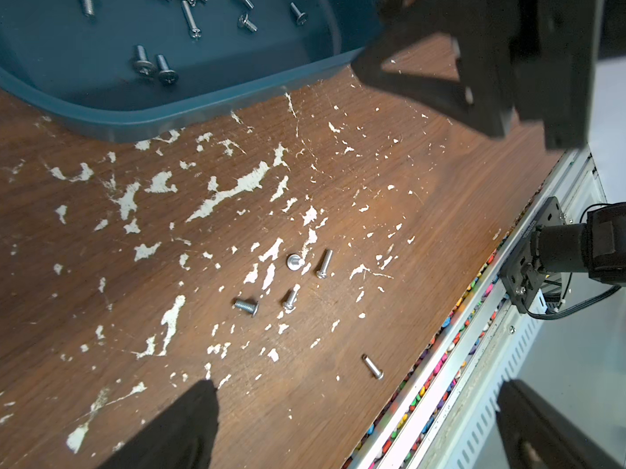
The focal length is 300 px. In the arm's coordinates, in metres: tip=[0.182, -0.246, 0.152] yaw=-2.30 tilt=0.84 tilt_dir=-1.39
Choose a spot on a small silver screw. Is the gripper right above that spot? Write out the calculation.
Small silver screw: pixel (249, 306)
Spot straight below the gripper: (242, 332)
Offset right in the picture ≈ 0.002 m
Offset up in the picture ≈ 0.017 m
Picture right, in the arm's axes = (cos(yaw), sin(yaw)) = (cos(-2.30), sin(-2.30)) = (-0.666, -0.746)
Picture up, in the arm's axes = (-sin(yaw), cos(yaw)) = (0.746, -0.666)
Move = offset right * picture right + offset up * picture up = 0.002 * (-0.666, -0.746) + 0.017 * (0.746, -0.666) = (0.011, -0.013) m
Target = tip + move = (0.182, -0.246) + (0.011, -0.013) = (0.193, -0.259) m
Length of the move = sqrt(0.011^2 + (-0.013)^2) = 0.017 m
Lined up (within 0.02 m)? 0.017 < 0.02, so yes
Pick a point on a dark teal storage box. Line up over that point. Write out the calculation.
Dark teal storage box: pixel (7, 13)
Spot straight below the gripper: (242, 332)
Offset right in the picture ≈ -0.130 m
Offset up in the picture ≈ 0.163 m
Picture right, in the arm's axes = (cos(yaw), sin(yaw)) = (cos(-2.30), sin(-2.30)) = (-0.666, -0.746)
Picture up, in the arm's axes = (-sin(yaw), cos(yaw)) = (0.746, -0.666)
Move = offset right * picture right + offset up * picture up = -0.130 * (-0.666, -0.746) + 0.163 * (0.746, -0.666) = (0.208, -0.012) m
Target = tip + move = (0.182, -0.246) + (0.208, -0.012) = (0.390, -0.258) m
Length of the move = sqrt(0.208^2 + (-0.012)^2) = 0.208 m
Lined up before moving (within 0.02 m)? 0.208 >= 0.02, so no
